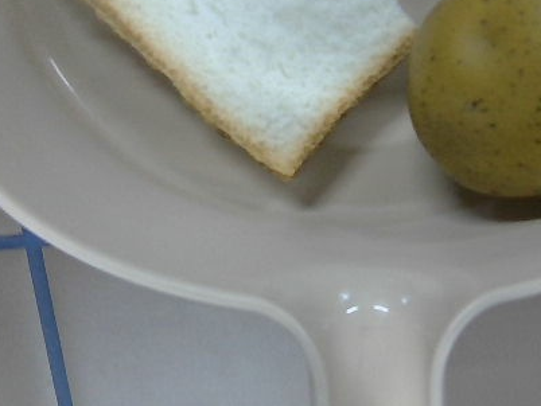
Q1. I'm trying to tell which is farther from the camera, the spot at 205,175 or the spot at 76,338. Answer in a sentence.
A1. The more distant is the spot at 76,338.

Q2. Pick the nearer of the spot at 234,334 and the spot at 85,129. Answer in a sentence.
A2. The spot at 85,129 is closer.

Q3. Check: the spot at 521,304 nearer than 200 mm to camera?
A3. no

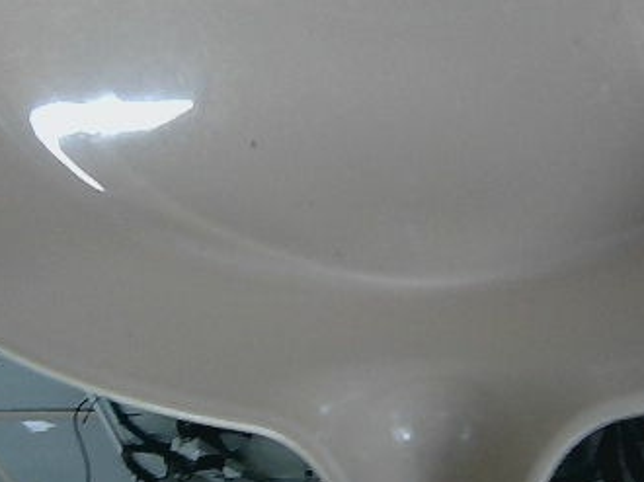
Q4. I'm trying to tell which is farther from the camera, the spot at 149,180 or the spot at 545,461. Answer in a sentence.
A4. The more distant is the spot at 149,180.

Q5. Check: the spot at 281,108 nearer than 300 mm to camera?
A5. yes

